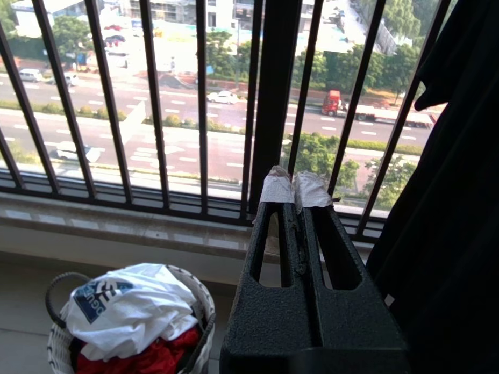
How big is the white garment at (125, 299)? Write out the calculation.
Actual size: about 19.9 cm
Endpoints: (114, 270), (145, 348)
Apparent size = sqrt((145 - 114)^2 + (348 - 270)^2) = 84 px
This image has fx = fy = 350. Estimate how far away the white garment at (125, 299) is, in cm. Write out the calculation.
Depth = focal length * actual size / apparent size = 350 * 19.9 / 84 = 82.9 cm
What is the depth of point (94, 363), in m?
0.782
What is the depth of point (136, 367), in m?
0.745
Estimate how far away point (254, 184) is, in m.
1.097
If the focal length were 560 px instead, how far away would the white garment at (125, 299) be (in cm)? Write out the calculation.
Depth = focal length * actual size / apparent size = 560 * 19.9 / 84 = 132.7 cm
